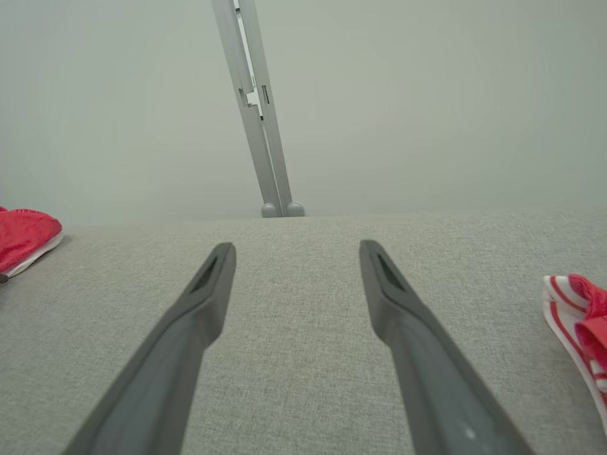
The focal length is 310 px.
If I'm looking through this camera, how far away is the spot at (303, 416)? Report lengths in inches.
7.3 inches
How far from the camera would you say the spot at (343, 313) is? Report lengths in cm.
24.8 centimeters
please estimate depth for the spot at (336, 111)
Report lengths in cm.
62.4 centimeters
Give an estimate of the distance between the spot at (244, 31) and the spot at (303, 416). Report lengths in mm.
640 millimeters
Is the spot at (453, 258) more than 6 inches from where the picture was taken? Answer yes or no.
Yes
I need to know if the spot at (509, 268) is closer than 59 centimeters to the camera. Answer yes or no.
Yes
